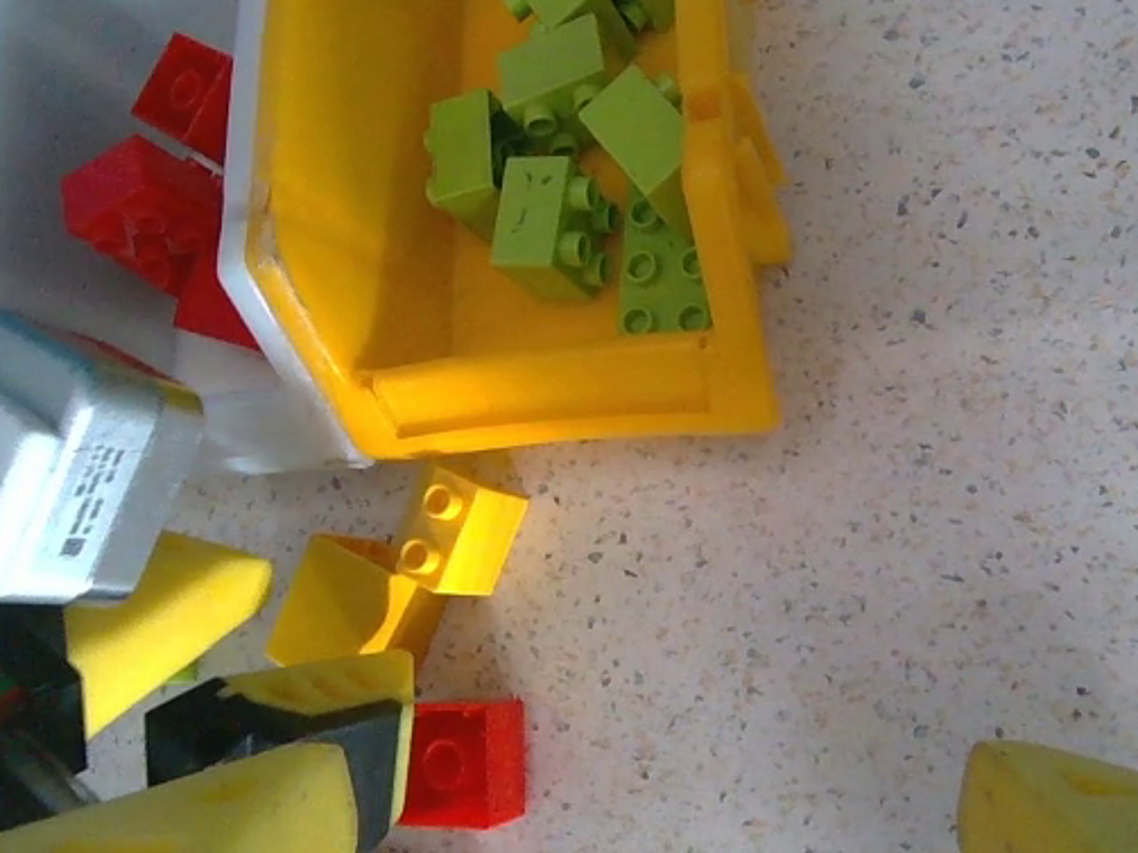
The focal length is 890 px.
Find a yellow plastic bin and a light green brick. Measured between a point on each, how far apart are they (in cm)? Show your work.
Yellow plastic bin: at (338, 150), depth ≈ 23.4 cm
Light green brick: at (555, 218), depth ≈ 23.8 cm
Offset in the image plane ≈ 6.0 cm
Depth offset = 23.8 - 23.4 = 0.4 cm
Total distance = √(offset in the image plane² + depth offset²) = √(6.0² + 0.4²) = 6.0 cm
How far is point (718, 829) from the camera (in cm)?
23.0
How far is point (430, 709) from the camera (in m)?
0.240
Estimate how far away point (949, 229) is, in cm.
23.4
